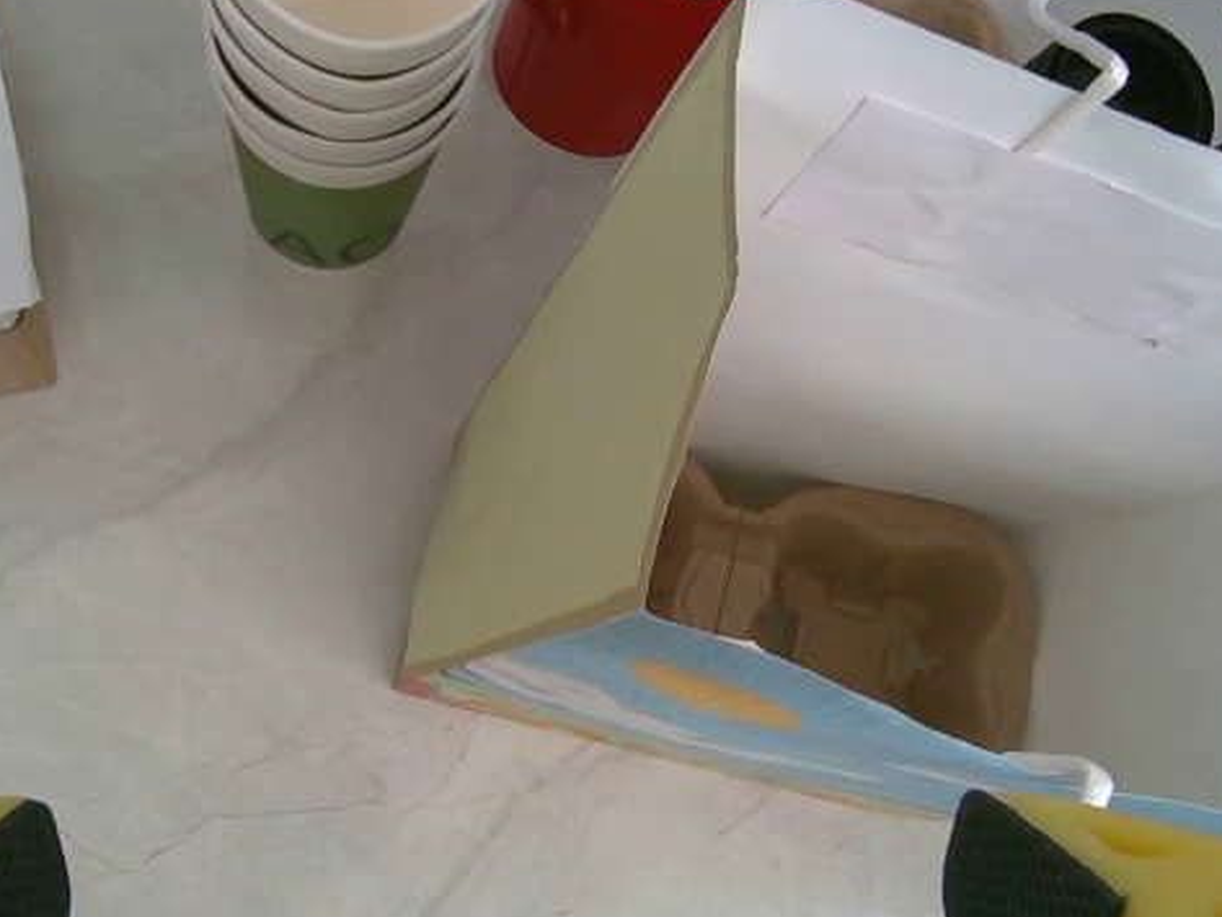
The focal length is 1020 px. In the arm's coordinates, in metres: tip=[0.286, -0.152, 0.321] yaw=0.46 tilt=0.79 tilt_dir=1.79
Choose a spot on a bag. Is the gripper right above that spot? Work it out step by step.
Bag: pixel (1029, 308)
Spot straight below the gripper: (314, 805)
Gap right in the image ~ 0.153 m
Gap up in the image ~ 0.114 m
Image right, in the arm's axes = (cos(yaw), sin(yaw)) = (cos(0.46), sin(0.46)) = (0.896, 0.444)
Image up, in the arm's axes = (-sin(yaw), cos(yaw)) = (-0.444, 0.896)
Move = gap right * image right + gap up * image up = 0.153 * (0.896, 0.444) + 0.114 * (-0.444, 0.896) = (0.086, 0.170) m
New position = tip + move = (0.286, -0.152) + (0.086, 0.170) = (0.372, 0.018) m
Length of the move = sqrt(0.086**2 + 0.170**2) = 0.191 m
Lined up (within 0.02 m)? 0.191 >= 0.02, so no
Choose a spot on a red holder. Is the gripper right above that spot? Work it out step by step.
Red holder: pixel (629, 11)
Spot straight below the gripper: (314, 805)
Gap right in the image ~ 0.097 m
Gap up in the image ~ 0.282 m
Image right, in the arm's axes = (cos(yaw), sin(yaw)) = (cos(0.46), sin(0.46)) = (0.896, 0.444)
Image up, in the arm's axes = (-sin(yaw), cos(yaw)) = (-0.444, 0.896)
Move = gap right * image right + gap up * image up = 0.097 * (0.896, 0.444) + 0.282 * (-0.444, 0.896) = (-0.038, 0.296) m
New position = tip + move = (0.286, -0.152) + (-0.038, 0.296) = (0.248, 0.144) m
Length of the move = sqrt((-0.038)**2 + 0.296**2) = 0.298 m
Lined up (within 0.02 m)? 0.298 >= 0.02, so no
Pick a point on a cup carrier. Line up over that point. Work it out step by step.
Cup carrier: pixel (848, 592)
Spot straight below the gripper: (314, 805)
Gap right in the image ~ 0.201 m
Gap up in the image ~ 0.078 m
Image right, in the arm's axes = (cos(yaw), sin(yaw)) = (cos(0.46), sin(0.46)) = (0.896, 0.444)
Image up, in the arm's axes = (-sin(yaw), cos(yaw)) = (-0.444, 0.896)
Move = gap right * image right + gap up * image up = 0.201 * (0.896, 0.444) + 0.078 * (-0.444, 0.896) = (0.145, 0.159) m
New position = tip + move = (0.286, -0.152) + (0.145, 0.159) = (0.431, 0.007) m
Length of the move = sqrt(0.145**2 + 0.159**2) = 0.215 m
Already lined up (within 0.02 m)? 0.215 >= 0.02, so no
